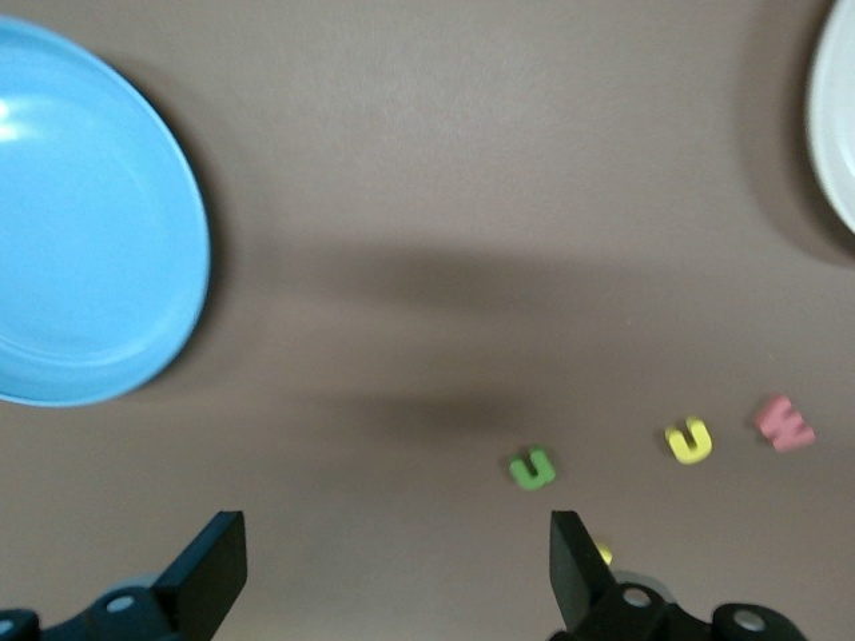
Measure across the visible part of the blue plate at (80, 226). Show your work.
Physical size ≈ 17.7 cm
Opposite edges: (105, 63), (105, 399)
Apparent size = 399 - 63 = 336 px
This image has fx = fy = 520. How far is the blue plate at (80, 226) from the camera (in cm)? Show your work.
Distance from the camera = focal length · physical size / apparent size = 520 · 17.7 / 336 = 27.4 cm
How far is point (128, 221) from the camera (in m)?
0.281
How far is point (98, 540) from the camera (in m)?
0.345
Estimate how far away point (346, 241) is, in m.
0.291
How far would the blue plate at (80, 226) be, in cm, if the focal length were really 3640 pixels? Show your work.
Distance from the camera = focal length · physical size / apparent size = 3640 · 17.7 / 336 = 191.8 cm
